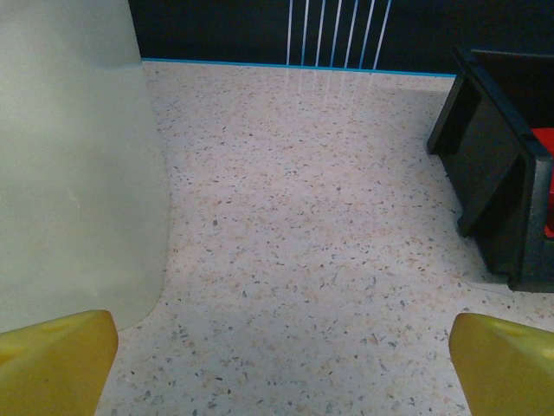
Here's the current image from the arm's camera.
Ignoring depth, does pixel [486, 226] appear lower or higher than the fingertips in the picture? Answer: higher
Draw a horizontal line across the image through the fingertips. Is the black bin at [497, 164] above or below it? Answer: above
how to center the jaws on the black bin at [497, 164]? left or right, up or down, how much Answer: right 122 millimetres; up 8 millimetres
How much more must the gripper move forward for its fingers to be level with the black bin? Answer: 116 millimetres
